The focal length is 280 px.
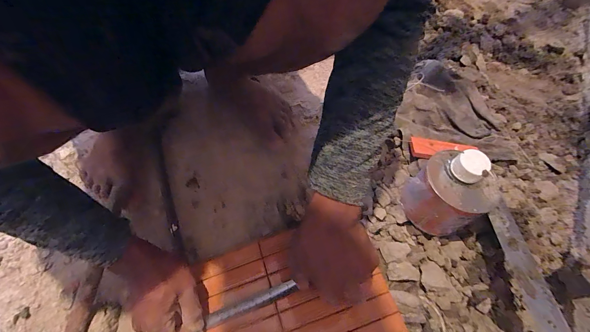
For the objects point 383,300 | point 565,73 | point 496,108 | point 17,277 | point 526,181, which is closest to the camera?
point 383,300

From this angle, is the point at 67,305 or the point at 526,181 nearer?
the point at 67,305

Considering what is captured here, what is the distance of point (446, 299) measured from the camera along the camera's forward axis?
38.9 cm

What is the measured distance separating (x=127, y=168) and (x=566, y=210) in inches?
29.84

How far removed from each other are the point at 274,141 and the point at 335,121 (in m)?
0.238

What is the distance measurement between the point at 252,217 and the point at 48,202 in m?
0.262

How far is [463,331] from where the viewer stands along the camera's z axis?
1.258 ft

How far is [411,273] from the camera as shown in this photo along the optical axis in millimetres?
399

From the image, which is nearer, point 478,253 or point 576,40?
point 478,253

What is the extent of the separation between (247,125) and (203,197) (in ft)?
0.517

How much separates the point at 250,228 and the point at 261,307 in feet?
0.413

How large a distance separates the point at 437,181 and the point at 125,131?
0.520 m

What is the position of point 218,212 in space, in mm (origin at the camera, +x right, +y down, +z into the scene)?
(-130, 80, 469)

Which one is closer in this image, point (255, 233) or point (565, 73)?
point (255, 233)

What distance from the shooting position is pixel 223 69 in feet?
1.850

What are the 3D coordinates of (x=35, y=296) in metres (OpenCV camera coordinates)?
(-0.380, 0.191, 0.403)

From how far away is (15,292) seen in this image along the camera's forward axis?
403 millimetres

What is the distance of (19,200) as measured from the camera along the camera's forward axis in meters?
0.269

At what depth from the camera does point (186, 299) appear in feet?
1.087

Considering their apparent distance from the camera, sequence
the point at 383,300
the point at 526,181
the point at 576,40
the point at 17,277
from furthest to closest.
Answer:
the point at 576,40 → the point at 526,181 → the point at 17,277 → the point at 383,300

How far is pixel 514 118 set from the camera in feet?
1.841

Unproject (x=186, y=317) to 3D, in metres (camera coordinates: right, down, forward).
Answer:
(-0.130, 0.182, 0.331)

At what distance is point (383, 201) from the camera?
1.536 ft
